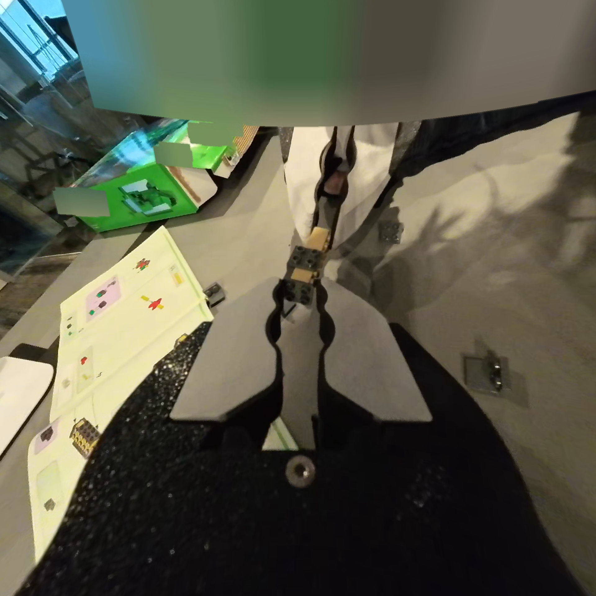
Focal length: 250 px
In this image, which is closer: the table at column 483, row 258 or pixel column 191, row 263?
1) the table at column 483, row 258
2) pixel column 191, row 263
1
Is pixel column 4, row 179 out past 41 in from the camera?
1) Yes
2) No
1
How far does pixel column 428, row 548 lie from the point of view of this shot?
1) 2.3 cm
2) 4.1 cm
2
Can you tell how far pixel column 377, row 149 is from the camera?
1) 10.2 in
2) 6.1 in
2
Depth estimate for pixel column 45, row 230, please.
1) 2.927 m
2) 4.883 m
1
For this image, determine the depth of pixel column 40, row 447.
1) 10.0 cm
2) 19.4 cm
2
